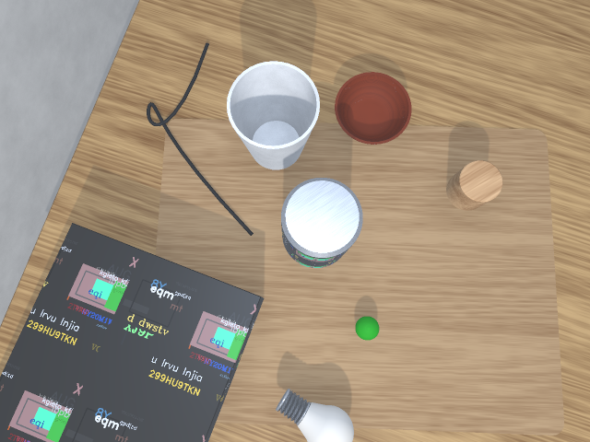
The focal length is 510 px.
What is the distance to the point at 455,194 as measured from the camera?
54.9 cm

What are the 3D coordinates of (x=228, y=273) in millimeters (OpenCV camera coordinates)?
(-73, 57, 556)

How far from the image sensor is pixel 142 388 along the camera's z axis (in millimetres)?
475

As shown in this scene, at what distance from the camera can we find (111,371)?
477mm

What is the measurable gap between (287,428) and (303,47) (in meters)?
0.430

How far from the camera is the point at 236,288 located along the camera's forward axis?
493 mm

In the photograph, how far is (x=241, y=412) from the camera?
53.0cm

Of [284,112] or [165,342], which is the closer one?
[165,342]

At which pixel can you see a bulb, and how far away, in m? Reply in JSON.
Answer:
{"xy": [317, 419], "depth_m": 0.491}

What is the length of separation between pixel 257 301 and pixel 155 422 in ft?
0.476

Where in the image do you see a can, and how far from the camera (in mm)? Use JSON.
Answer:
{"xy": [320, 222], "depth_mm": 455}

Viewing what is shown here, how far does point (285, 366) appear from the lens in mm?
539

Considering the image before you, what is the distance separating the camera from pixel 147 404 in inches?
18.60

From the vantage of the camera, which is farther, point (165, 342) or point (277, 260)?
point (277, 260)

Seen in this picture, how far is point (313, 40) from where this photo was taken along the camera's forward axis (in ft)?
1.996

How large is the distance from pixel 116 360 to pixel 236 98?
0.275 metres

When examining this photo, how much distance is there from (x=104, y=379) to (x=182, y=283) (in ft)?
0.375

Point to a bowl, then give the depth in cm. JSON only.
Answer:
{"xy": [372, 108], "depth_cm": 58.8}

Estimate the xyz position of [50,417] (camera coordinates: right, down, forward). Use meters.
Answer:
(-0.228, 0.183, 0.469)
